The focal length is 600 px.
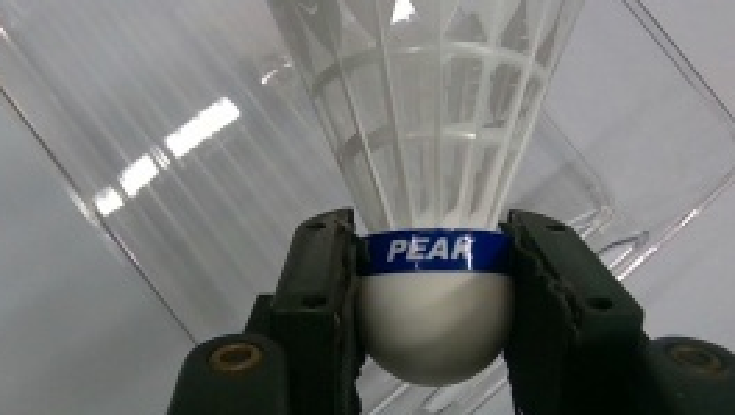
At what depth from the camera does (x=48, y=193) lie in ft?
0.729

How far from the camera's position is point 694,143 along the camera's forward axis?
25.8 centimetres

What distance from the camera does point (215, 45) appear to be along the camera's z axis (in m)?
0.241

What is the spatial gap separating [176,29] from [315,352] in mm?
200

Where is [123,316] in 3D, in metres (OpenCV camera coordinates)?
(-0.089, 0.040, 0.217)

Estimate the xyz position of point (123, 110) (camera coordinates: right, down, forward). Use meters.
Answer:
(-0.092, -0.037, 0.231)

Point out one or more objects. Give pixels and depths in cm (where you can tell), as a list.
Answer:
- tray [65, 76]: 23.0 cm
- white feather shuttlecock [438, 90]

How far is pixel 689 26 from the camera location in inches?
10.56

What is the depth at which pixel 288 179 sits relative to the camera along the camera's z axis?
23.3 centimetres

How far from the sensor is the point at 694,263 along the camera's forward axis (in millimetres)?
248

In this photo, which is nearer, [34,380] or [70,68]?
[34,380]

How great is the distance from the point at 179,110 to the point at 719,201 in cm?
22.5

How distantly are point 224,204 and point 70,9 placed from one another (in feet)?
0.317

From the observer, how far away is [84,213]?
0.221 metres

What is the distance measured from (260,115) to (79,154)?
0.068 m

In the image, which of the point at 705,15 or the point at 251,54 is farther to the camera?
the point at 705,15

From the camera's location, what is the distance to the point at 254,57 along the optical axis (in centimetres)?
24.2
